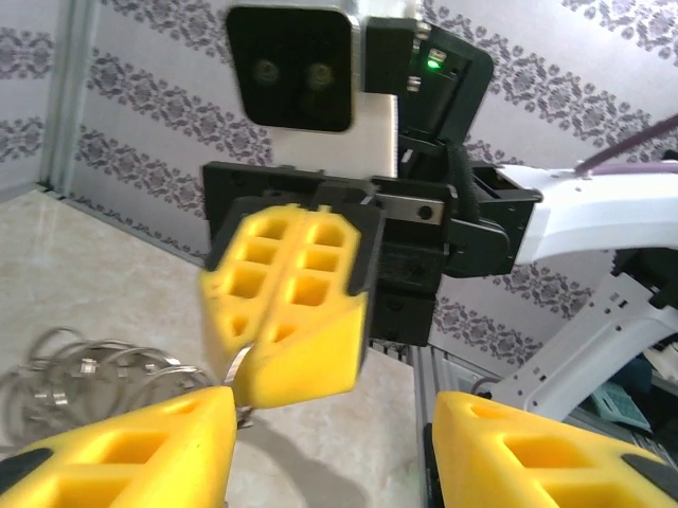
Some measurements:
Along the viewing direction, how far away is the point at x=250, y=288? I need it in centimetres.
12.5 centimetres
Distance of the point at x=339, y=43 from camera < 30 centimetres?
Yes
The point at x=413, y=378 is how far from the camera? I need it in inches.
27.5 inches
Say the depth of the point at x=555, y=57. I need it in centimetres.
59.1 centimetres
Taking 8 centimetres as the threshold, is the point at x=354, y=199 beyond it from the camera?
Yes
